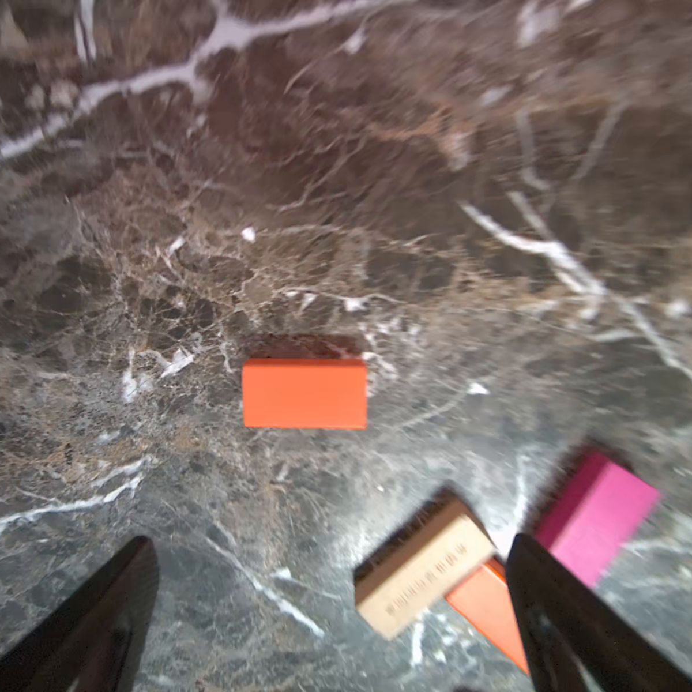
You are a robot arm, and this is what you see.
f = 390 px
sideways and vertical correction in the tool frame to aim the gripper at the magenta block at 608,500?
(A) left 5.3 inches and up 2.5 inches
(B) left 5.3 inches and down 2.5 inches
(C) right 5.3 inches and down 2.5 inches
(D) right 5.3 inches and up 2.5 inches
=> (C) right 5.3 inches and down 2.5 inches
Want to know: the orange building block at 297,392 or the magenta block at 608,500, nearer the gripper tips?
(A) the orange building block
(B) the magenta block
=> (A) the orange building block
